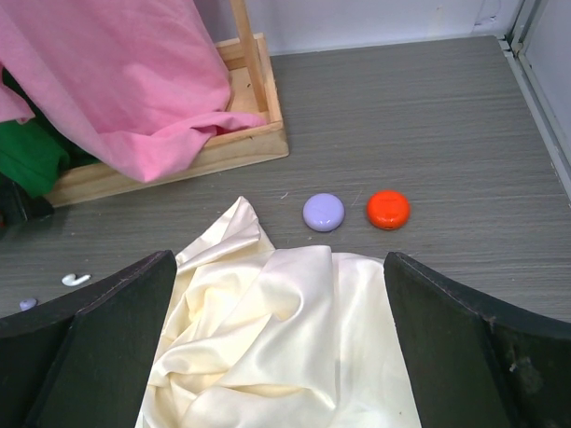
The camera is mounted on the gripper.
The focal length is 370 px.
### How far is the surface at (180, 398) from me, looking through this camera? (Unit: cm)
About 31 cm.

### If I'm looking through this camera, how far away is the surface at (222, 373)? (Unit: cm)
About 33 cm.

### How far is the surface at (208, 144) located from the surface at (383, 202)? (Unit: cm)
About 24 cm.

### What distance separates the surface at (180, 398) from the surface at (52, 77)? (Unit: cm)
About 33 cm.

### What is the distance between the camera and the surface at (383, 202)? (Unit: cm)
About 42 cm.

### what depth is the surface at (109, 96) at
(Unit: cm)
About 45 cm.

